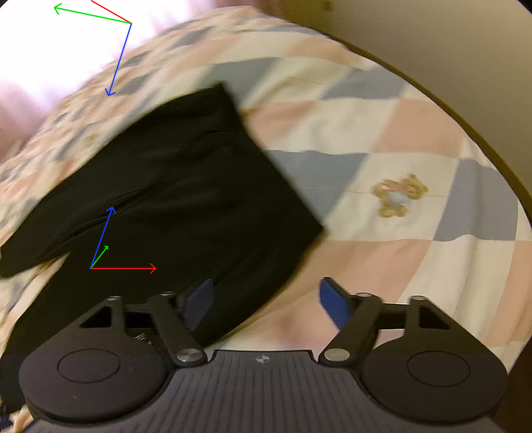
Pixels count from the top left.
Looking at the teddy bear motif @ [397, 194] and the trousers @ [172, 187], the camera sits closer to the teddy bear motif.
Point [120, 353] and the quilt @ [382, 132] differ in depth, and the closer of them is point [120, 353].
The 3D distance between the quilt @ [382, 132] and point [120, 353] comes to 37 cm.
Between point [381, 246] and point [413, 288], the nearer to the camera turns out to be point [413, 288].
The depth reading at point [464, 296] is 18 cm.
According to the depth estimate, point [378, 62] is 127 cm from the camera.
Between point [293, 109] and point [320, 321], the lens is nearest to point [320, 321].
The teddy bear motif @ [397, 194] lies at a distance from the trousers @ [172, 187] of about 30 cm.
